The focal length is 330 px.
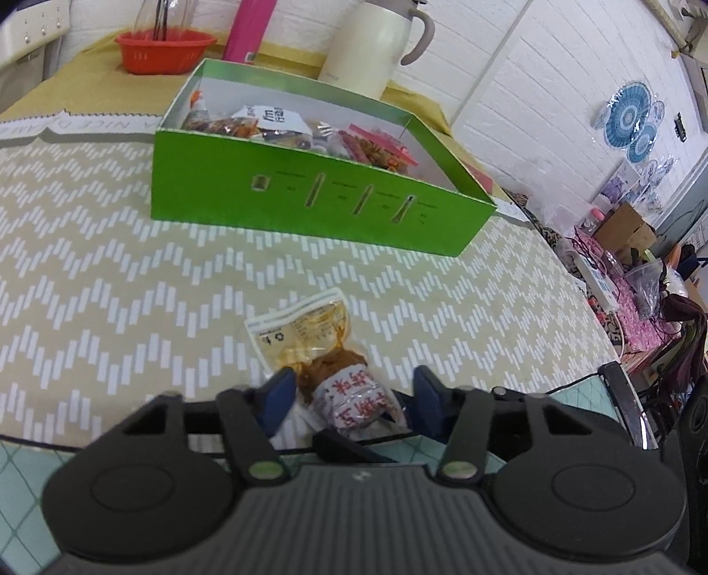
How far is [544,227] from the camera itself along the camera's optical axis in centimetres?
82.8

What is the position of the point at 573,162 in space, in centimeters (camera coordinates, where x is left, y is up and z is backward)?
(-75.6, 47.7, -95.1)

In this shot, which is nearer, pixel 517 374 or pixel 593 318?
pixel 517 374

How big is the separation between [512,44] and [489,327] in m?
0.759

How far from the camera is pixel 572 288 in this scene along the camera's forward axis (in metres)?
0.434

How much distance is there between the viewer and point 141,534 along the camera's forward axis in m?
0.034

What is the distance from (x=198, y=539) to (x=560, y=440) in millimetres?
78

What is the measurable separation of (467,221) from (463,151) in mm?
476

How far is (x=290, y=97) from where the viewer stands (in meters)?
0.330

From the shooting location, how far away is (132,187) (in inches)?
7.74

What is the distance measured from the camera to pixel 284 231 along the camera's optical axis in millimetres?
236

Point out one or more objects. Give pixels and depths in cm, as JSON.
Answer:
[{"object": "red-and-white printed label", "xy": [349, 396], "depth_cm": 14.3}, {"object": "open green cardboard box", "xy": [310, 208], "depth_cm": 22.5}]

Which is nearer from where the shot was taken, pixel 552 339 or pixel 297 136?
pixel 297 136

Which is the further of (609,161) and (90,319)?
(609,161)

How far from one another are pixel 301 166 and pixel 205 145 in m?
0.062

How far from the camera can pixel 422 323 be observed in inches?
9.36

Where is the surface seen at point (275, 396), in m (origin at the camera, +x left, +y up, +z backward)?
(0.032, -0.037, -0.113)

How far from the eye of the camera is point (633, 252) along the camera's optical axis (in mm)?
1085
